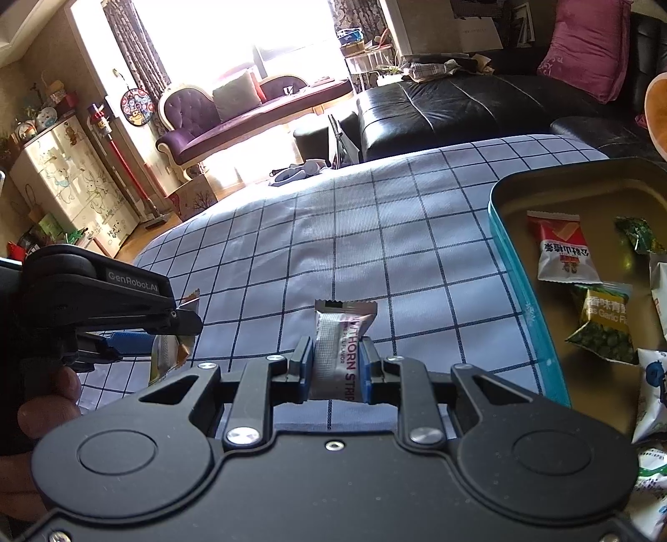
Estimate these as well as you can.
> Measure how much further back the spot at pixel (142, 189) is relative to the spot at pixel (409, 405).
1.96 m
> Kindly provide the distance between the spot at pixel (372, 134) and the spot at pixel (149, 81).
2.33 m
> I'd like the distance from the camera to the spot at pixel (216, 137).
2.14 m
> Given the spot at pixel (575, 289) and the spot at pixel (146, 240), return the one farther from the camera.
The spot at pixel (146, 240)
> Quick one: depth of the spot at pixel (372, 134)?
1.08 m
> In this photo, does the spot at pixel (149, 81) lie less than 1.1 m from the point the shot was taken from? Reply YES or NO.
NO
